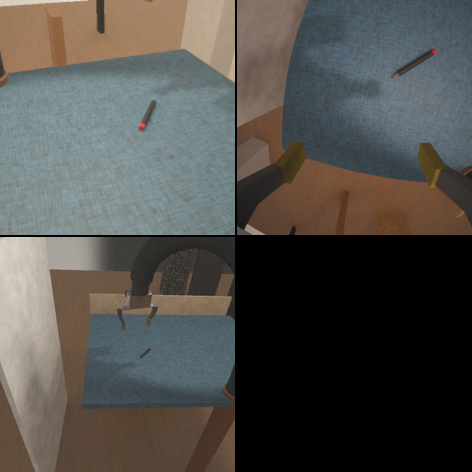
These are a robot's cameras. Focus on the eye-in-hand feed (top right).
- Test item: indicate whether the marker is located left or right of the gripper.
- right
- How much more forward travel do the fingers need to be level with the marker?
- about 8.0 inches
